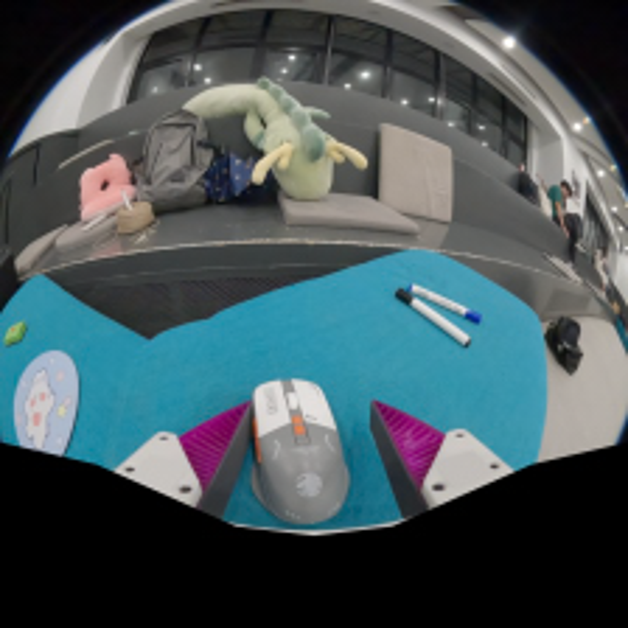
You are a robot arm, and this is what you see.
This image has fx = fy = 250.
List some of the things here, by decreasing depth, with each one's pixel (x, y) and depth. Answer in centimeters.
- gray cushion: [416, 178]; 99.3 cm
- dark blue patterned bag: [228, 175]; 77.7 cm
- gray cushion: [335, 208]; 75.9 cm
- green dragon plush toy: [304, 158]; 67.1 cm
- gray backpack: [178, 152]; 66.7 cm
- brown pouch: [135, 217]; 56.9 cm
- white marker pen: [435, 298]; 38.5 cm
- white marker pen: [402, 295]; 37.3 cm

